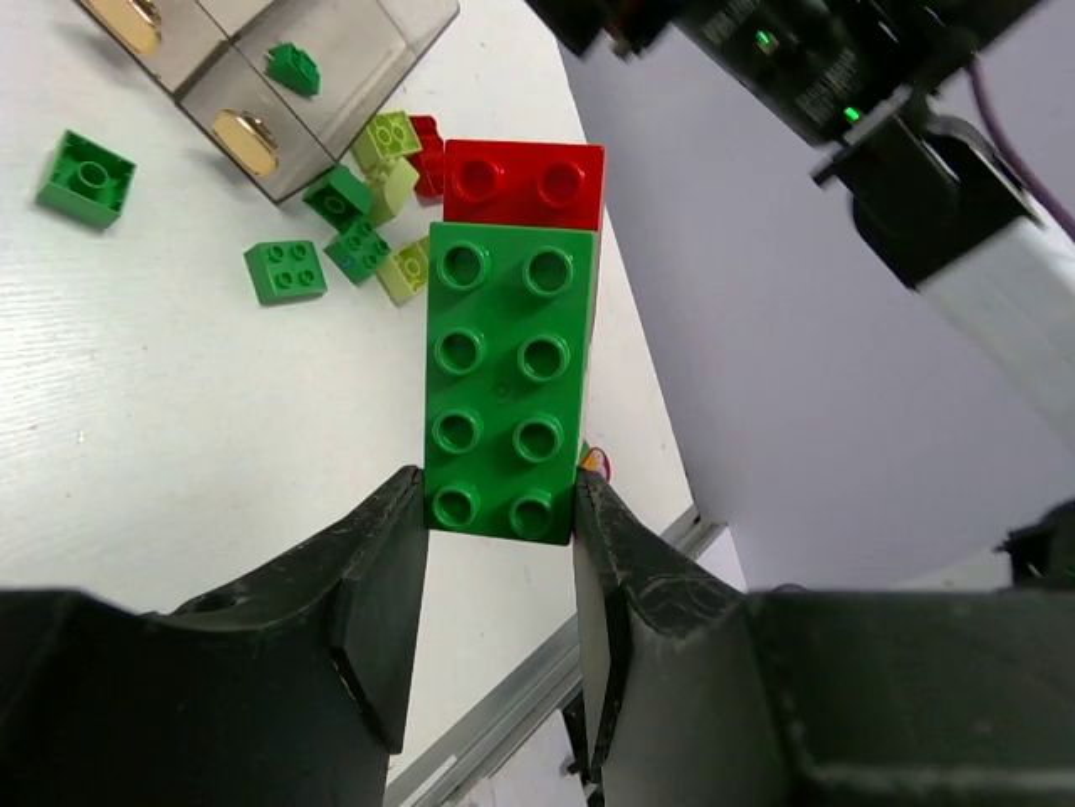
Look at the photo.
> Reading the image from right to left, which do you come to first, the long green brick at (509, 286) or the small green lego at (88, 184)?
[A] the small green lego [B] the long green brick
[B] the long green brick
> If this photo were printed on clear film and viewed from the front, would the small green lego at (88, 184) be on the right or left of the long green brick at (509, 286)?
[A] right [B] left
[B] left
